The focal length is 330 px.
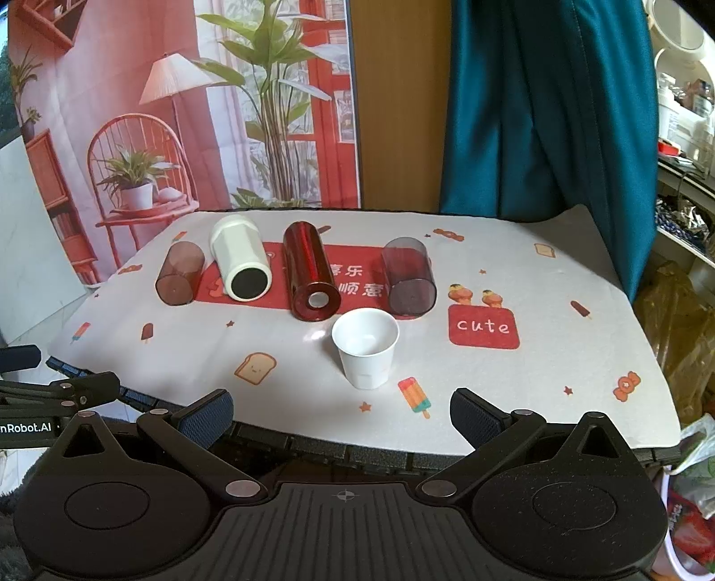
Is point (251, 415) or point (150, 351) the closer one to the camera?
point (251, 415)

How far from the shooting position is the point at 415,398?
1.119 ft

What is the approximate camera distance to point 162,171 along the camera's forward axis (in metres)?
0.867

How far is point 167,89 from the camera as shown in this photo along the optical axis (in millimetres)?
690

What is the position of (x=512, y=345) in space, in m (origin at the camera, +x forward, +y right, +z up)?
(0.379, 0.214, -0.041)

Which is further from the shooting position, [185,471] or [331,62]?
[331,62]

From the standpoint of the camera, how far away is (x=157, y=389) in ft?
1.211

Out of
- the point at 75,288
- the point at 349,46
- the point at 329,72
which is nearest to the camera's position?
the point at 349,46

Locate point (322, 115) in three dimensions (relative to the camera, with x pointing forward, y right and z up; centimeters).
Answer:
(76.6, -5.0, 51.5)

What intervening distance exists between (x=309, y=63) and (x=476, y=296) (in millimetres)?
697

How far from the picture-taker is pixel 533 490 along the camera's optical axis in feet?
0.164

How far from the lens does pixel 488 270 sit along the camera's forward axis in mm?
500

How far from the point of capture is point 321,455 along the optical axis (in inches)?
11.88

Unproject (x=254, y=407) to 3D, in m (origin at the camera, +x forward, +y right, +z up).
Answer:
(0.347, -0.096, -0.104)

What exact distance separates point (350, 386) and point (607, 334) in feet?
1.229

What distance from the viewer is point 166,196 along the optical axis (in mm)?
924

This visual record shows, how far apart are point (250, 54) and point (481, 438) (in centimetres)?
93.6

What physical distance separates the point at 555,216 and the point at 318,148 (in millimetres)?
617

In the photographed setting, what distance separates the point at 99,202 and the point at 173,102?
486 mm

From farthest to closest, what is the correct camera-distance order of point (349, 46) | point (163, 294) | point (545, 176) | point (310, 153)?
point (310, 153), point (349, 46), point (545, 176), point (163, 294)

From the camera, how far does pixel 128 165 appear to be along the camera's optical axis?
84.0 cm

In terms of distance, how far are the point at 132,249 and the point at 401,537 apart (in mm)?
1315

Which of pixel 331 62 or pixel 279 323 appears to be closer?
pixel 279 323
